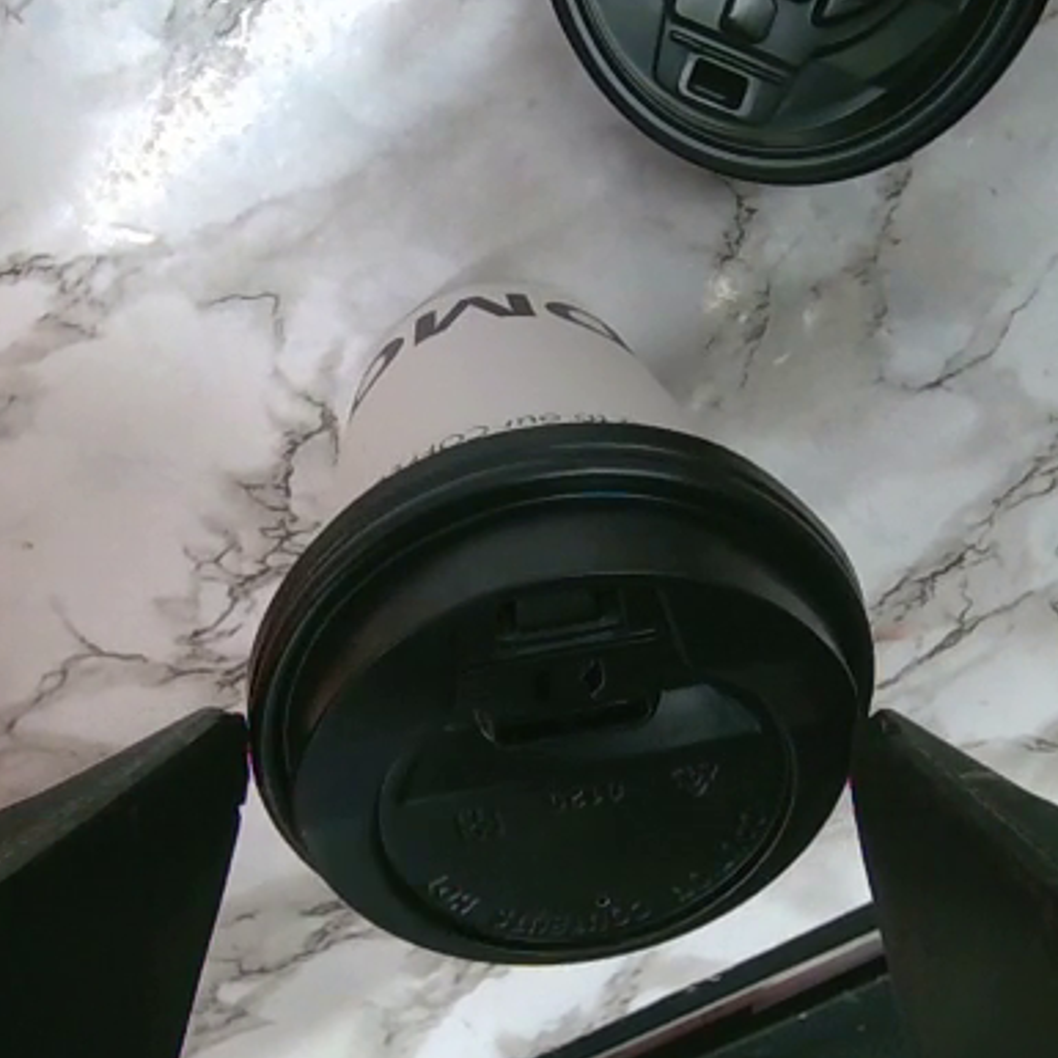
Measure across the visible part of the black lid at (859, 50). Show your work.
Real size ≈ 7.8 cm
Edges: (578, 50), (1018, 50)
Apparent size = 1018 − 578 = 440 px
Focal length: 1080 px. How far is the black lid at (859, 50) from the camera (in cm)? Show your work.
Distance = focal length × real size / apparent size = 1080 × 7.8 / 440 = 19.1 cm
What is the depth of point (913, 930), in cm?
12.0
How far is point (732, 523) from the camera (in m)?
0.137
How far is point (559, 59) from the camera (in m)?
0.209
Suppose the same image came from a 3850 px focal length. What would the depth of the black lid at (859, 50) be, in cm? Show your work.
Distance = focal length × real size / apparent size = 3850 × 7.8 / 440 = 68.2 cm
